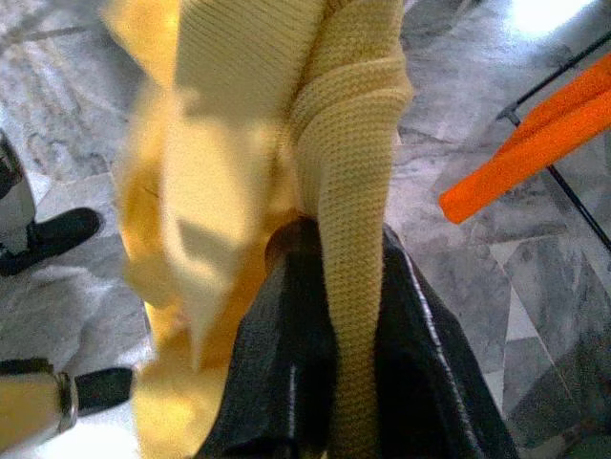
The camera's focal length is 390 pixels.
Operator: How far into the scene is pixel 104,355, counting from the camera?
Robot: 68.2 cm
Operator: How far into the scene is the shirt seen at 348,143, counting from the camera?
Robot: 6.1 cm
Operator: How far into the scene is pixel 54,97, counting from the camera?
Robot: 81.3 cm
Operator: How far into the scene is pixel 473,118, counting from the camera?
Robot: 107.3 cm
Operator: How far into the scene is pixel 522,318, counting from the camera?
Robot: 91.1 cm
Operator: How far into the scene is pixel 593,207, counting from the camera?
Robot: 106.5 cm
